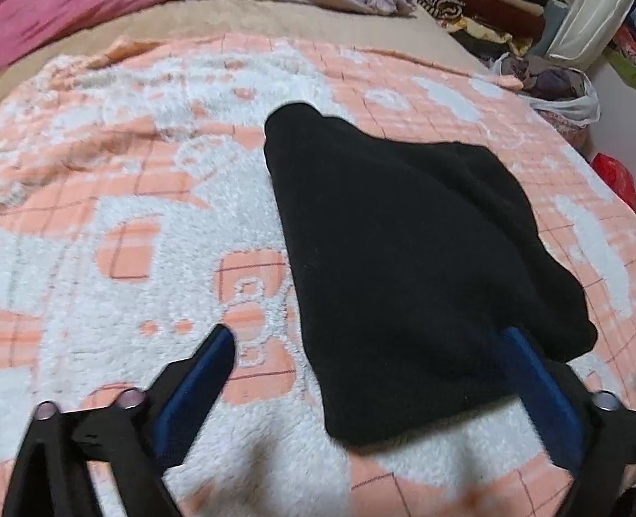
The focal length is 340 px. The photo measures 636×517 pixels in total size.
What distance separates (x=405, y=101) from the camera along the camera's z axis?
0.421 meters

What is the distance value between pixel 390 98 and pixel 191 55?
0.289 meters

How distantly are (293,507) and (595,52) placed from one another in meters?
1.947

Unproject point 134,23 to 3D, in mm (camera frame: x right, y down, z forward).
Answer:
(-406, -469, 514)

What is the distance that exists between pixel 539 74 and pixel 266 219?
4.992 feet

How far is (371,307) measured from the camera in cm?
16.6

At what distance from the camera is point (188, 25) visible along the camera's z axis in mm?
512

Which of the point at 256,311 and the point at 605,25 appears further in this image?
the point at 605,25

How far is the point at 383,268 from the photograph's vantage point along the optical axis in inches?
6.96

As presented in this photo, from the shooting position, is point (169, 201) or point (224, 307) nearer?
point (224, 307)

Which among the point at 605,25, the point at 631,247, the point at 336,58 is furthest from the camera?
the point at 605,25

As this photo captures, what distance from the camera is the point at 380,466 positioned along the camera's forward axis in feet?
0.518

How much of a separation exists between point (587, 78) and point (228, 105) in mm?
1680

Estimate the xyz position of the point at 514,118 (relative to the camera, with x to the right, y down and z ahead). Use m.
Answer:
(0.330, -0.237, 0.479)

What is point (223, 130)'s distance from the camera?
307 millimetres

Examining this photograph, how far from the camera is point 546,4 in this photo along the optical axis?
3.744 ft

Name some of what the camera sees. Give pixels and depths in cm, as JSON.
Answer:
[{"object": "folded black fleece garment", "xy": [400, 249], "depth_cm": 18.4}]

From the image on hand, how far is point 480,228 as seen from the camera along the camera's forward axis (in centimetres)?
20.5
